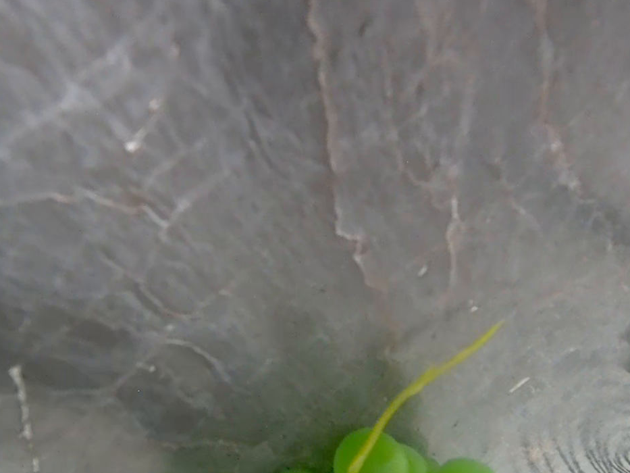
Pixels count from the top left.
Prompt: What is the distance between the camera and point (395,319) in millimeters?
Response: 102 mm

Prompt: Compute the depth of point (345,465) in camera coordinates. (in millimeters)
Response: 113 mm

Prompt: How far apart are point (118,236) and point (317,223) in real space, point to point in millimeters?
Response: 32 mm

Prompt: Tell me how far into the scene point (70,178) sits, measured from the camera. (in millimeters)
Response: 51 mm

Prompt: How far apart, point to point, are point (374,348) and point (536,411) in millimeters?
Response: 120 mm

